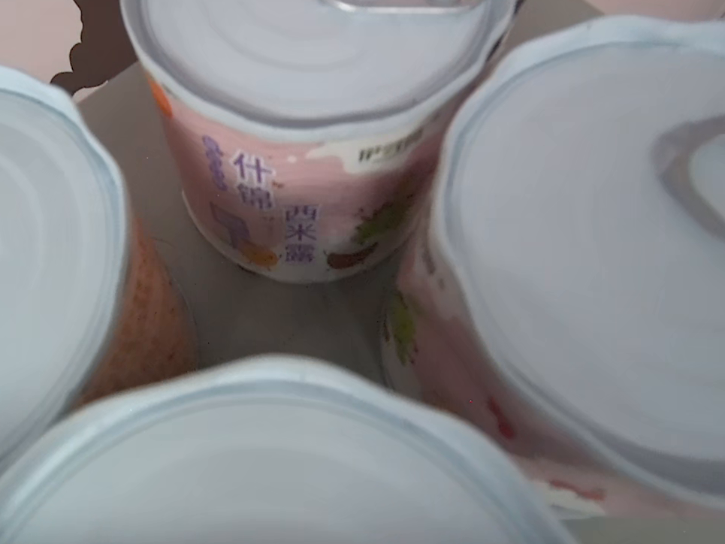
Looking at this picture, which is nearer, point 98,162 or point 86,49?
point 98,162

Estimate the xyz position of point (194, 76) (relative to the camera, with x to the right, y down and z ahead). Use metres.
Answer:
(-0.031, -0.033, 0.088)

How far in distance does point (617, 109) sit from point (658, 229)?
21 millimetres

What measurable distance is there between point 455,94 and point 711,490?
0.207 ft

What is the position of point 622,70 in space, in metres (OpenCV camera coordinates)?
(0.042, -0.032, 0.097)

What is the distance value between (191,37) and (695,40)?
8.7cm

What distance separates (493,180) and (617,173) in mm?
19

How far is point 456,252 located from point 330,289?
0.063 m

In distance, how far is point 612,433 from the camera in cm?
7.3

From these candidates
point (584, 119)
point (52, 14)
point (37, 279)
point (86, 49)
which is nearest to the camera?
point (37, 279)

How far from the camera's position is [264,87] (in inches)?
3.48

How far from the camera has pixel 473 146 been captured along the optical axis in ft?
0.289

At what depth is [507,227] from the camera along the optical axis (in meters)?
0.083

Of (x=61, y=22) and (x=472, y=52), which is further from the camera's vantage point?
(x=61, y=22)

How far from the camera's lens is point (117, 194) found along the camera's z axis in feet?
0.256

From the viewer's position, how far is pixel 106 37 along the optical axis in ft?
1.548

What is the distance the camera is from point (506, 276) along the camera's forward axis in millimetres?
80

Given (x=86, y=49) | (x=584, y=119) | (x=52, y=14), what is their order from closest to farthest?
(x=584, y=119)
(x=52, y=14)
(x=86, y=49)

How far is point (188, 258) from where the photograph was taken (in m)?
0.137

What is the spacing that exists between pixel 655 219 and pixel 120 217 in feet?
0.270

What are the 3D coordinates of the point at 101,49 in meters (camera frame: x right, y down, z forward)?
(-0.268, -0.215, 0.479)

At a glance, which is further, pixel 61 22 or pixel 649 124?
pixel 61 22

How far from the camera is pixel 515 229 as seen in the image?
8.3 centimetres
